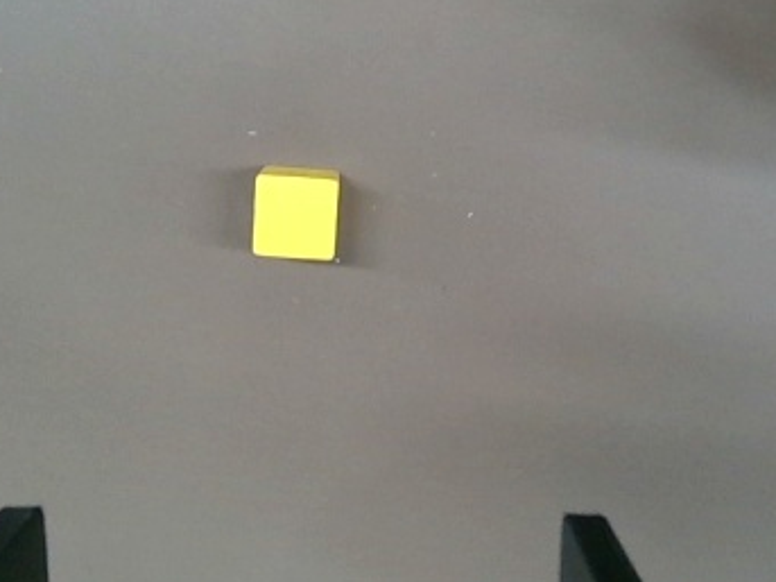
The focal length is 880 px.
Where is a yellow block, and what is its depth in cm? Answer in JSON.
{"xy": [297, 200], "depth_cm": 52.4}
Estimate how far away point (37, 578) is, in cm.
14.9
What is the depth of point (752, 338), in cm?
59.0
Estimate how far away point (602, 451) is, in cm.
60.4
